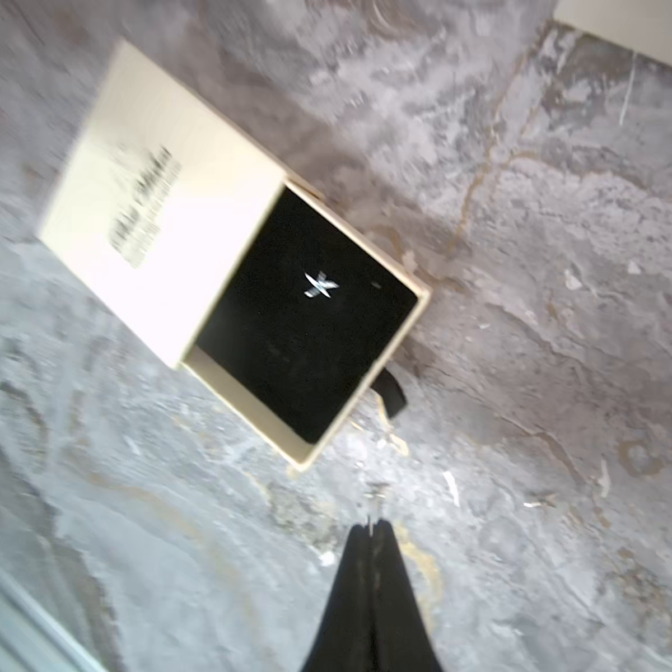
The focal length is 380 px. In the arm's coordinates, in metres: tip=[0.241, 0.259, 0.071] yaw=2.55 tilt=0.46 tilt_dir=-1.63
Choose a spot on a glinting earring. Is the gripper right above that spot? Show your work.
Glinting earring: at (377, 490)
Spot straight below the gripper: (412, 453)
Gap right in the picture ≈ -0.015 m
Gap up in the picture ≈ -0.017 m
Picture right, in the arm's axes = (cos(yaw), sin(yaw)) = (cos(2.55), sin(2.55)) = (-0.830, 0.558)
Picture up, in the arm's axes = (-sin(yaw), cos(yaw)) = (-0.558, -0.830)
Move = gap right × picture right + gap up × picture up = -0.015 × (-0.830, 0.558) + (-0.017) × (-0.558, -0.830) = (0.022, 0.006) m
New position = tip + move = (0.241, 0.259) + (0.022, 0.006) = (0.263, 0.265) m
Distance to move = √(0.022² + 0.006²) = 0.023 m
Lined up (within 0.02 m)? 0.023 ≥ 0.02, so no
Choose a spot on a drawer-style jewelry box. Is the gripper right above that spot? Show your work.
Drawer-style jewelry box: at (166, 192)
Spot straight below the gripper: (412, 453)
Gap right in the picture ≈ -0.083 m
Gap up in the picture ≈ 0.093 m
Picture right, in the arm's axes = (cos(yaw), sin(yaw)) = (cos(2.55), sin(2.55)) = (-0.830, 0.558)
Picture up, in the arm's axes = (-sin(yaw), cos(yaw)) = (-0.558, -0.830)
Move = gap right × picture right + gap up × picture up = -0.083 × (-0.830, 0.558) + 0.093 × (-0.558, -0.830) = (0.017, -0.124) m
New position = tip + move = (0.241, 0.259) + (0.017, -0.124) = (0.258, 0.135) m
Distance to move = √(0.017² + (-0.124)²) = 0.125 m
Lined up (within 0.02 m)? 0.125 ≥ 0.02, so no
